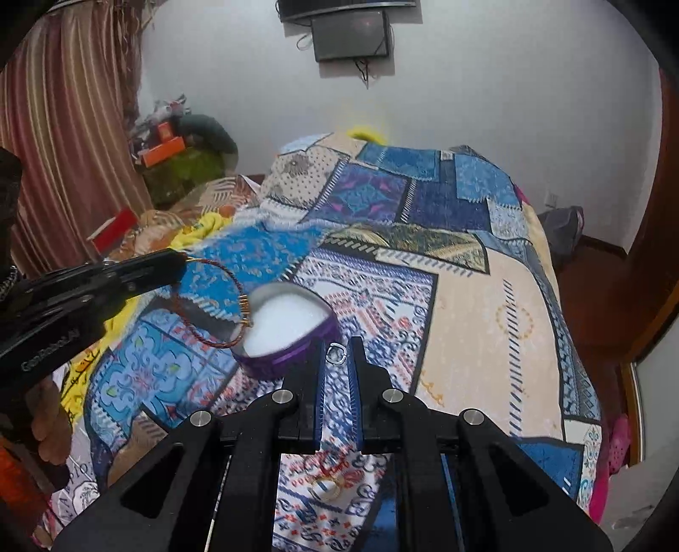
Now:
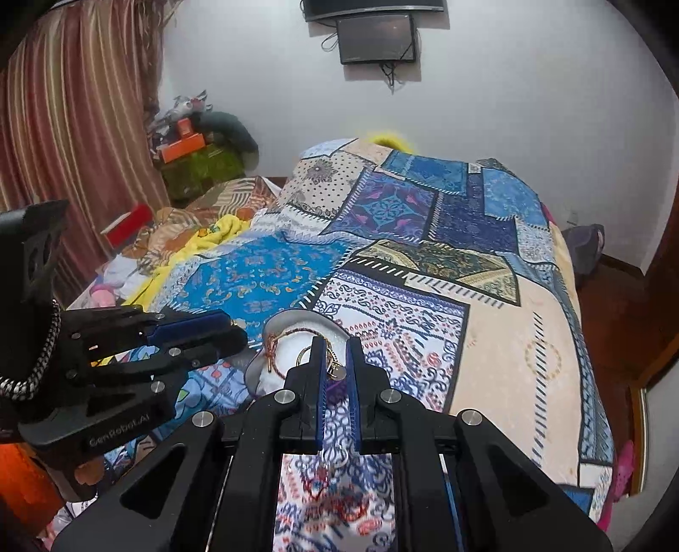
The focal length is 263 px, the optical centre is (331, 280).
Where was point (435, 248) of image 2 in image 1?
[407, 229]
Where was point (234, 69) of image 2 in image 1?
[211, 71]
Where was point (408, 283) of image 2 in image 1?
[378, 257]
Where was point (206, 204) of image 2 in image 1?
[189, 205]
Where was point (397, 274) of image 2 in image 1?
[369, 251]
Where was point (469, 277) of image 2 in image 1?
[438, 250]
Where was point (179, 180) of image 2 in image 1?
[161, 184]
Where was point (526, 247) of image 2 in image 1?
[498, 225]
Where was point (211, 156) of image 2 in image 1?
[192, 159]
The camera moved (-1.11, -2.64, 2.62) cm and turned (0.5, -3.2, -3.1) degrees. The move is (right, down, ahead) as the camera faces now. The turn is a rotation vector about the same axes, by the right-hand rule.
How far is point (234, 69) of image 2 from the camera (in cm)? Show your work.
In image 1: (211, 71)
Lens distortion: too large to triangulate
Estimated depth ≈ 125.2 cm
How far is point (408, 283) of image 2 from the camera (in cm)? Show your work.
In image 1: (378, 257)
Lens distortion: small
With the camera's turn undone = (378, 257) rotated by (-0.5, 3.2, 3.1) degrees = (394, 262)
Shift in y = 262 − 283 = -21 px
Pixels from centre = 262 − 280 = -18 px
Depth = (focal length × move down − pixels from centre × move ahead) / shift = (263 × (-2.64) − (-18) × 2.62) / (-21) = (-694.32 − (-47.16)) / (-21) = -647.16 / (-21) = 30.8 cm
